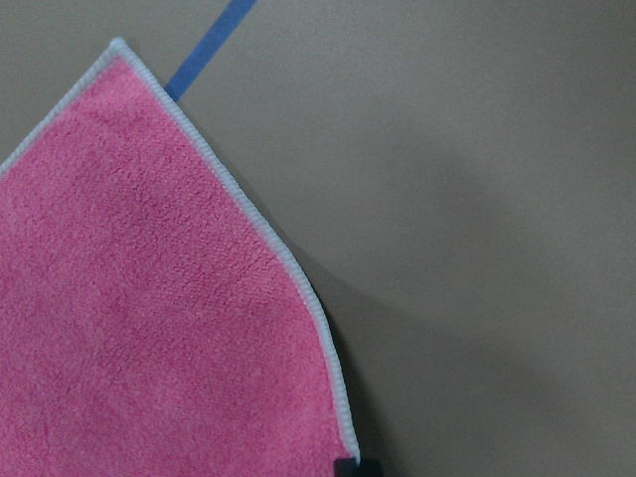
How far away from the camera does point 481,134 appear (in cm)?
19.0

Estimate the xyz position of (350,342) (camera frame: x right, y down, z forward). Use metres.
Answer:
(0.014, 0.047, 0.204)

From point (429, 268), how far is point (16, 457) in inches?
9.50

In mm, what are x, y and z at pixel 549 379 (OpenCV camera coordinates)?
(93, 57, 185)

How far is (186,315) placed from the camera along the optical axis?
8.69 inches

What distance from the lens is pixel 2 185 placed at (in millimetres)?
249

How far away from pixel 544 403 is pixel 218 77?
202 mm

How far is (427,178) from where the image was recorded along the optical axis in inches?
7.68

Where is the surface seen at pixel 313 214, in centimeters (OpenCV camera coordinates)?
(-0.2, -1.0, 20.7)

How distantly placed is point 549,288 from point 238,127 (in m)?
0.152

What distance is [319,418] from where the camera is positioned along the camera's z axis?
196mm

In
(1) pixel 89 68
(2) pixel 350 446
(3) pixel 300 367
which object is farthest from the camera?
(1) pixel 89 68

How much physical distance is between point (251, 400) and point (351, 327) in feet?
0.190

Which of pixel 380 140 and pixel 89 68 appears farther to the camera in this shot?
pixel 89 68

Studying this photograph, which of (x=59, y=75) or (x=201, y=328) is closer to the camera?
(x=201, y=328)

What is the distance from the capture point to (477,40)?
190mm

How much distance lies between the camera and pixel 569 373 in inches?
7.21

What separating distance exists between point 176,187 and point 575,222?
6.98 inches

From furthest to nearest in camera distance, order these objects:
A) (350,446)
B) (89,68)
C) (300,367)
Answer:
(89,68) > (300,367) > (350,446)

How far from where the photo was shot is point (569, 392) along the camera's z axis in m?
0.183

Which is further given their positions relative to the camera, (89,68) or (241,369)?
(89,68)

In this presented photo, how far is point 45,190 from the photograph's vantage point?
0.791 ft

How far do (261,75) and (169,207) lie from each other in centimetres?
7.7
